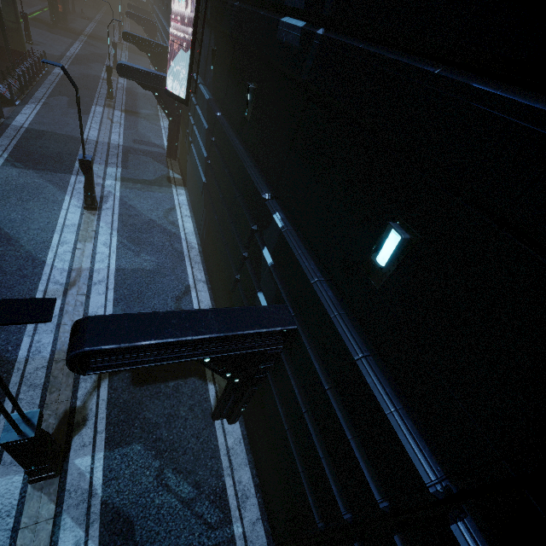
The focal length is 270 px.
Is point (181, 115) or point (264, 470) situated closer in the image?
point (264, 470)

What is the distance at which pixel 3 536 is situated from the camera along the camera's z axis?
17.7 feet

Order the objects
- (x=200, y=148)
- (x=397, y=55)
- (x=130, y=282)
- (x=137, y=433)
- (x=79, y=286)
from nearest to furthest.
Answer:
(x=397, y=55)
(x=137, y=433)
(x=79, y=286)
(x=130, y=282)
(x=200, y=148)

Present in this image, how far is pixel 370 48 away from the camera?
3664 mm

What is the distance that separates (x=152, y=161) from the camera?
18391 millimetres

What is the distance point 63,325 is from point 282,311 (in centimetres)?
768

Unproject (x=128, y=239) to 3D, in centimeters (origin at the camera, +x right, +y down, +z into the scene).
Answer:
(-658, -153, 1241)

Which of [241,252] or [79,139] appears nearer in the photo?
[241,252]

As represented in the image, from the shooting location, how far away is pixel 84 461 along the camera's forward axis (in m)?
6.57

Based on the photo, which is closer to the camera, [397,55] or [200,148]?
[397,55]

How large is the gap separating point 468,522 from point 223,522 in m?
6.11

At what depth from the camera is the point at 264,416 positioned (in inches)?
279

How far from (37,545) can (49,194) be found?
43.2 feet

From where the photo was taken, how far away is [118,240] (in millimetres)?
12164

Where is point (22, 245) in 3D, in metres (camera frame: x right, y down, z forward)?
(-9.51, -1.05, 10.37)

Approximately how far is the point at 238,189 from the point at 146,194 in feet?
30.8

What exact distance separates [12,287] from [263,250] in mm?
8813

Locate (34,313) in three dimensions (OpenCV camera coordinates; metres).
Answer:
(-2.71, 0.46, 3.10)

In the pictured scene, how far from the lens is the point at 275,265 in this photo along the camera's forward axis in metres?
6.29

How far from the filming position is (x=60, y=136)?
55.4 feet

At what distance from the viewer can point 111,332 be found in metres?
3.95

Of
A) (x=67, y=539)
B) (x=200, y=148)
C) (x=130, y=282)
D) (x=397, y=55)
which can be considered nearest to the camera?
(x=397, y=55)

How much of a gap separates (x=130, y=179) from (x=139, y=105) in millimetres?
14405
